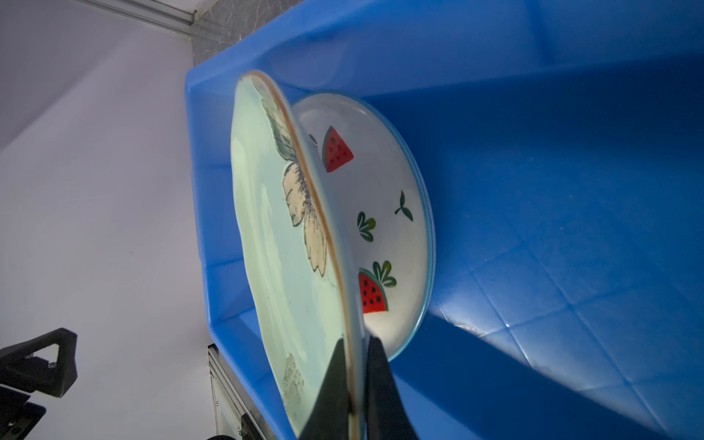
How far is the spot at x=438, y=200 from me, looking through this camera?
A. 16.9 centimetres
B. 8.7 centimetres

A

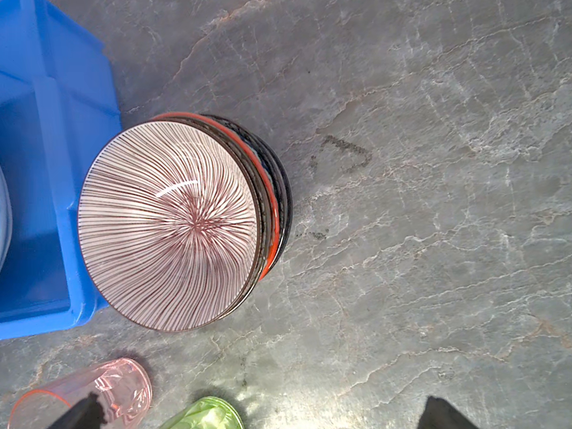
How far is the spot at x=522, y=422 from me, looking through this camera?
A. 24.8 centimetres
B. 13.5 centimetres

A

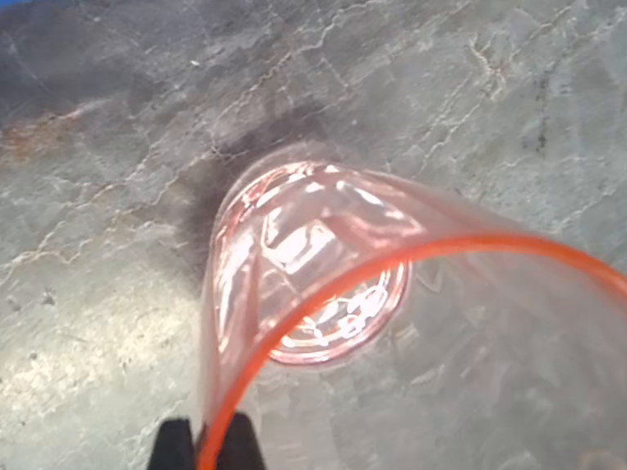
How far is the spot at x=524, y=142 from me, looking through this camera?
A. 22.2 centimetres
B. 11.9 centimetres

A

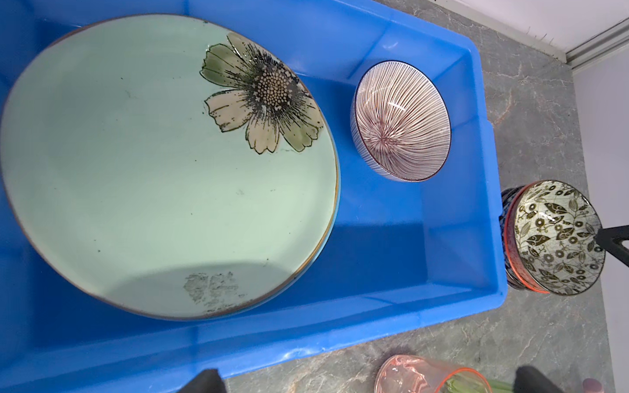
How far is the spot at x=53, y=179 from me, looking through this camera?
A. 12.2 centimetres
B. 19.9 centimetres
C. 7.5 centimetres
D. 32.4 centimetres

B

